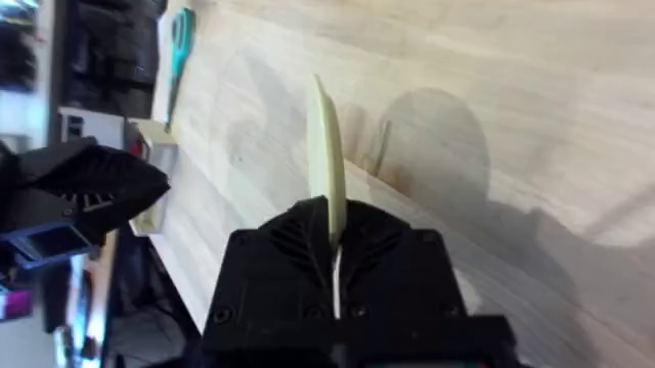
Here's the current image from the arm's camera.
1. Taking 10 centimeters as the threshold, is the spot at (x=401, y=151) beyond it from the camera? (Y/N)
Y.
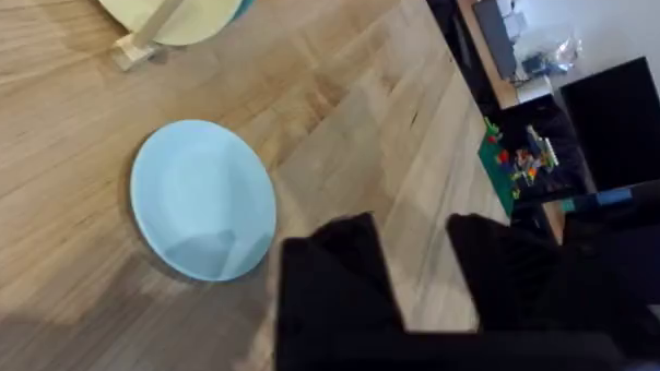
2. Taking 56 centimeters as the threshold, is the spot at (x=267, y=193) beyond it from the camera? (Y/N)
N.
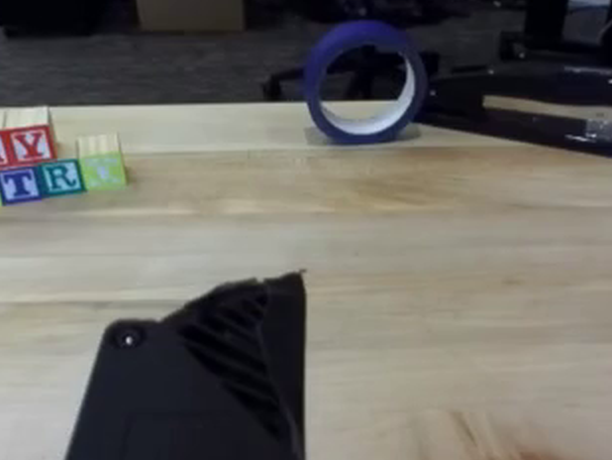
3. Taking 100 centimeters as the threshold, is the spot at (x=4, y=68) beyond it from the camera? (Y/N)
Y.
